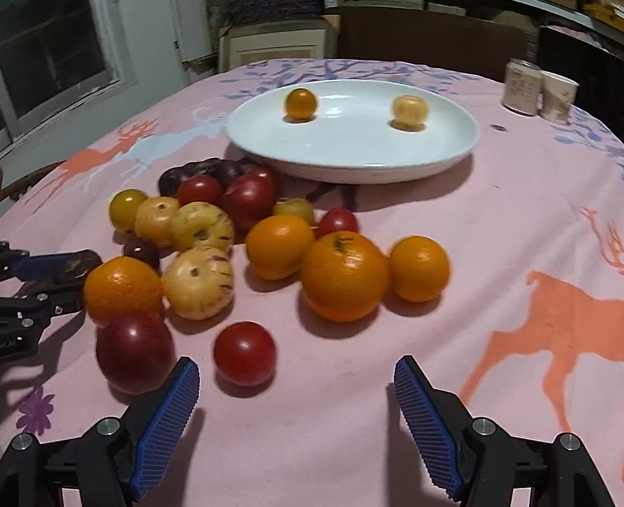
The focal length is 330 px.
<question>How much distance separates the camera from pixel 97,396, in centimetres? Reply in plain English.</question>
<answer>The camera is separated from pixel 97,396 by 13.5 centimeters.</answer>
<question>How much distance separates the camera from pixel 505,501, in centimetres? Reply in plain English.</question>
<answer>The camera is separated from pixel 505,501 by 4.4 centimeters.</answer>
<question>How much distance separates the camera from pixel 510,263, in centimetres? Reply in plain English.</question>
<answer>The camera is separated from pixel 510,263 by 18.5 centimeters.</answer>
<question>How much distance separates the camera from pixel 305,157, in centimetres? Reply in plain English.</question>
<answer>The camera is separated from pixel 305,157 by 29.5 centimeters.</answer>
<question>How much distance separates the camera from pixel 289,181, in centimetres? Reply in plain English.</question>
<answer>The camera is separated from pixel 289,181 by 27.2 centimeters.</answer>
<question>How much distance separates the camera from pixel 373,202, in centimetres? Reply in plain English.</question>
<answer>The camera is separated from pixel 373,202 by 24.7 centimeters.</answer>
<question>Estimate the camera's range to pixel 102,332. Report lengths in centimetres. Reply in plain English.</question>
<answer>Pixel 102,332 has a depth from the camera of 12.8 centimeters.</answer>
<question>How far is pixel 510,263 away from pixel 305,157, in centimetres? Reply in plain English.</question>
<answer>The estimated distance from pixel 305,157 to pixel 510,263 is 19.8 centimeters.</answer>
